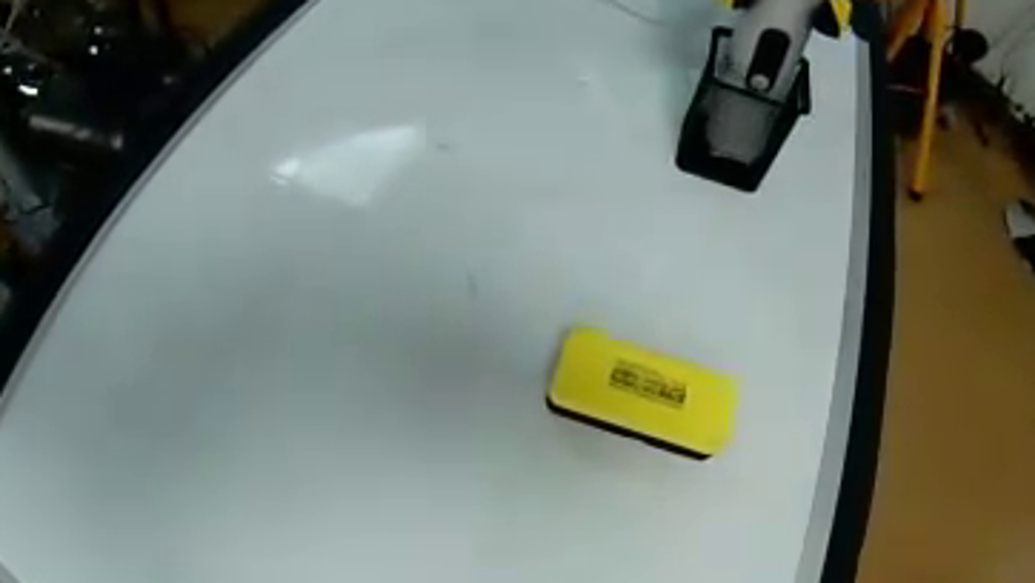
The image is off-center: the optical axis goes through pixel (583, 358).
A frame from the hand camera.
**Question:** Write the position of the yellow eraser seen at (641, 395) relative to the camera as x, y, z, in centimeters, using the axes x right, y down, z forward.
**Answer:** (3.7, 2.4, 34.9)

